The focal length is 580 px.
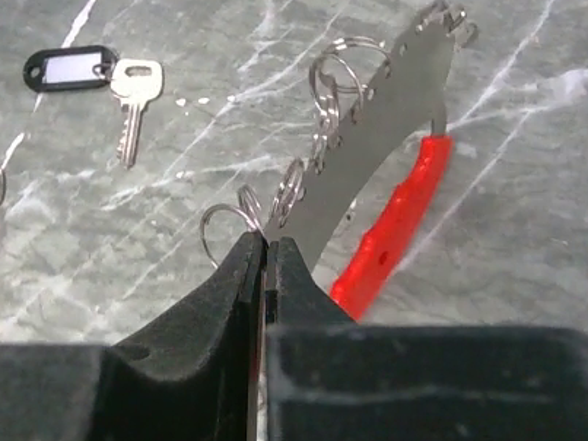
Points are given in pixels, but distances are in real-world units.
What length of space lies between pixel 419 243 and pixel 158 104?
136mm

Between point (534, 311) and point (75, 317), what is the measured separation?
0.639ft

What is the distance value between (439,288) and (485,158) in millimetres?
59

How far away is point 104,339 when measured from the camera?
25.3 cm

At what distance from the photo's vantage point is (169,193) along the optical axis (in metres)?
0.260

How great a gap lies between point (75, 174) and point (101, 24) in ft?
0.256

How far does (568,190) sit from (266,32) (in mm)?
152

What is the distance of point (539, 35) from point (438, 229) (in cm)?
10.0

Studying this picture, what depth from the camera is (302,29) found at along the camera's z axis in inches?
10.48

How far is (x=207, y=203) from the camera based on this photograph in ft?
0.845

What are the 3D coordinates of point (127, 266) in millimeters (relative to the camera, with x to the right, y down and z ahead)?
(-74, 20, 257)

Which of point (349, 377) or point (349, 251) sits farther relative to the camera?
point (349, 251)

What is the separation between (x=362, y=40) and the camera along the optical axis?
0.259 m

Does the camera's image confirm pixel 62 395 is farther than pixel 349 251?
No

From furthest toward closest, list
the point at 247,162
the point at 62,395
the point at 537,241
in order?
the point at 247,162 → the point at 537,241 → the point at 62,395

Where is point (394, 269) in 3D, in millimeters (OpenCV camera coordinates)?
(42, 20, 242)

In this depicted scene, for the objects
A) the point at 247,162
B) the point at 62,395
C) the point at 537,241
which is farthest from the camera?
the point at 247,162

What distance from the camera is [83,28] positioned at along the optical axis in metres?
0.281

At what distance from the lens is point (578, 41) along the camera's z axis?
0.249 metres

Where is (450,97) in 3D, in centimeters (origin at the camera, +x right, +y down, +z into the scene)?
(6.9, -5.5, 25.2)

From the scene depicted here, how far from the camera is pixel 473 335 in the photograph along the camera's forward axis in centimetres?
3.5

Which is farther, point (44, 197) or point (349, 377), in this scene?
point (44, 197)

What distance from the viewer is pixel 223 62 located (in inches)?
10.56
